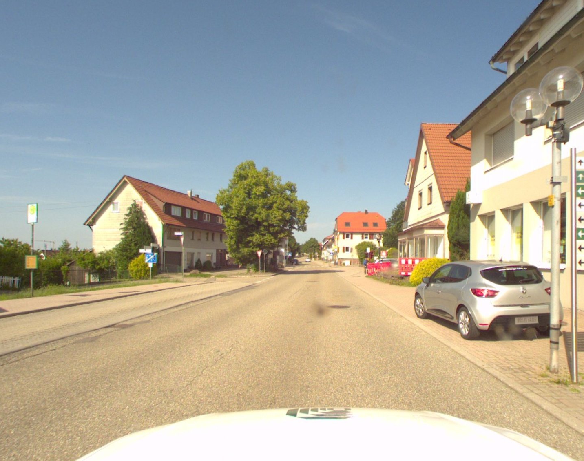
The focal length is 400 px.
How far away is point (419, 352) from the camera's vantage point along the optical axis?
6328 millimetres

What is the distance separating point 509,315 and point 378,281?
19537 mm

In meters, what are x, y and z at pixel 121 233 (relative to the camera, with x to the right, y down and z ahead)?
(-18.64, 0.42, 44.68)

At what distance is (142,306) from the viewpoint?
13439 millimetres

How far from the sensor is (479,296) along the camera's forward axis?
6755mm

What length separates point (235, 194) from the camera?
40321mm

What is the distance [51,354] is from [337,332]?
522 cm

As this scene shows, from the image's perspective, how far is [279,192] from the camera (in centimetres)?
4545

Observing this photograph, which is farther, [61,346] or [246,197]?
[246,197]

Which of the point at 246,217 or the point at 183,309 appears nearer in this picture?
the point at 183,309

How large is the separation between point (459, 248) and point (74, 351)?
58.8ft

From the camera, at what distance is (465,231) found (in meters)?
19.1

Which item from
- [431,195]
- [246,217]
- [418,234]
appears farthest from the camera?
[246,217]

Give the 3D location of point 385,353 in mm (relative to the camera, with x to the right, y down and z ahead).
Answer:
(1531, 1972, 6243)

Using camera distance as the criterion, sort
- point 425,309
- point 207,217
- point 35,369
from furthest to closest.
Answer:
point 207,217, point 425,309, point 35,369

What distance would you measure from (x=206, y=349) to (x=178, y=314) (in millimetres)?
5247

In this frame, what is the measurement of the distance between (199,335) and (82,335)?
2.57m

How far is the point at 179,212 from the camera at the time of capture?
164ft

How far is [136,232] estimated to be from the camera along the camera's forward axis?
44331mm

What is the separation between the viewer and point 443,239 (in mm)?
22972

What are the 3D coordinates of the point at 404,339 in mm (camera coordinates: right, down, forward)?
(2141, 2043, 7247)

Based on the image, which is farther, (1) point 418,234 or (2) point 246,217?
(2) point 246,217

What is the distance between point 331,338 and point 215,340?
2.25 m
